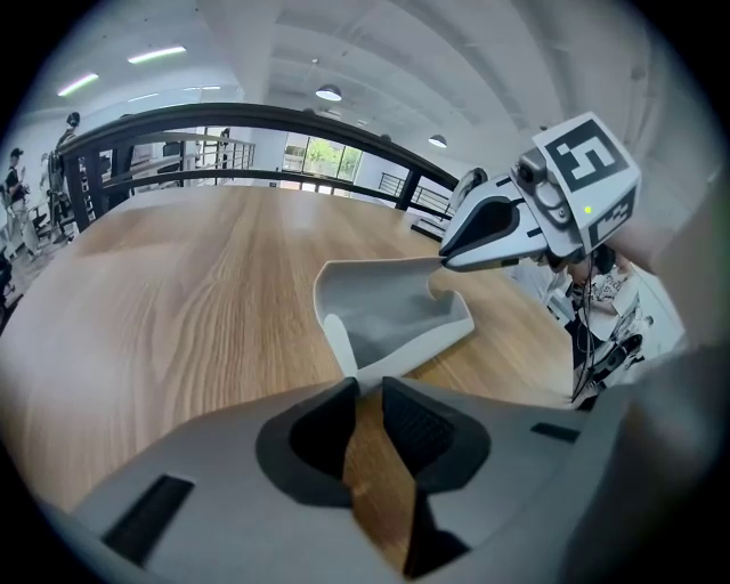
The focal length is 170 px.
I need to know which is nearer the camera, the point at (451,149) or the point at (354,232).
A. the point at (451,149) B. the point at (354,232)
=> B
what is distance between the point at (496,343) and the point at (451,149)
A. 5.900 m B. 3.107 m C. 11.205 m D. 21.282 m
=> A
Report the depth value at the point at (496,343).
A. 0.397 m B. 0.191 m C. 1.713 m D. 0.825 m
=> B
